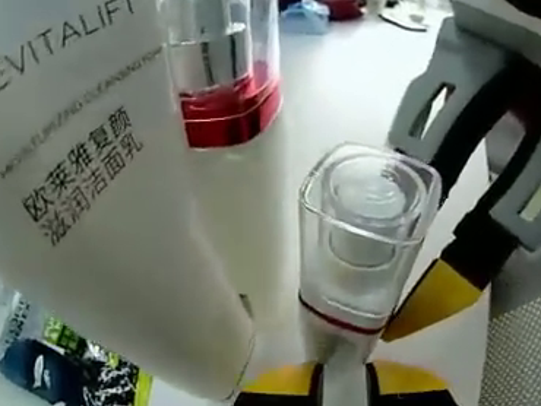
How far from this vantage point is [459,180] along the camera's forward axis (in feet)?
0.783

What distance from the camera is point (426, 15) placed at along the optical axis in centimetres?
89.5

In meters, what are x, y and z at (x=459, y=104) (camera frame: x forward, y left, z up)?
(0.096, -0.069, 0.039)

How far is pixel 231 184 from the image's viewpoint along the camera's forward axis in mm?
90

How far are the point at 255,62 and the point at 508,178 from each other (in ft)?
0.297

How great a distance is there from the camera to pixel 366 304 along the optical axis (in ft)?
0.278

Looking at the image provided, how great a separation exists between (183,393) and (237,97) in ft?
0.483

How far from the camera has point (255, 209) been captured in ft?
0.326

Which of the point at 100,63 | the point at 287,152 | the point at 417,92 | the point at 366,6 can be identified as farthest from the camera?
the point at 366,6

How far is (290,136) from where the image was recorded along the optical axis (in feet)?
0.976

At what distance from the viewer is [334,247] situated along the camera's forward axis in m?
0.077

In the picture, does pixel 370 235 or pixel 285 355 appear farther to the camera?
pixel 285 355

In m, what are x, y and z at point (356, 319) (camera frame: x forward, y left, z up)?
(0.089, -0.026, -0.036)

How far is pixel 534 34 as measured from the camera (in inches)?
2.22

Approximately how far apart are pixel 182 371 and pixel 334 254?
6.0 cm

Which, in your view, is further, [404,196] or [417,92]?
[417,92]
